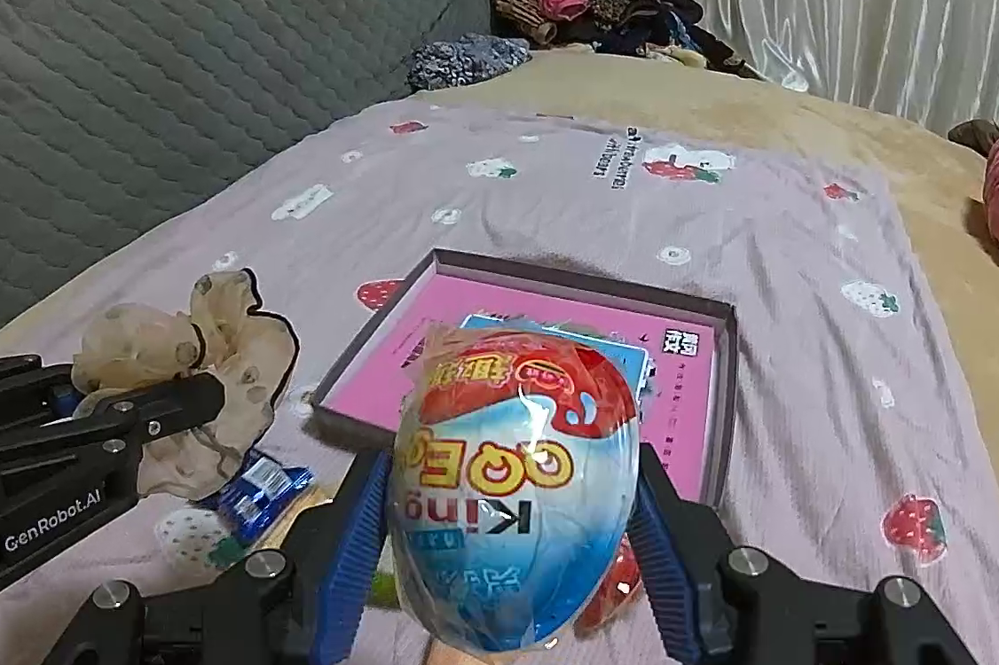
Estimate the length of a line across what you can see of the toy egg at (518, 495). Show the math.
Actual size ≈ 4.5 cm
Edge pixels: (391, 473), (628, 514)
Size in the image = √((628 - 391)² + (514 - 473)²) = 241 px
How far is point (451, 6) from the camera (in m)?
1.404
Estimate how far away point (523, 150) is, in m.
0.827
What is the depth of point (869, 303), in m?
0.511
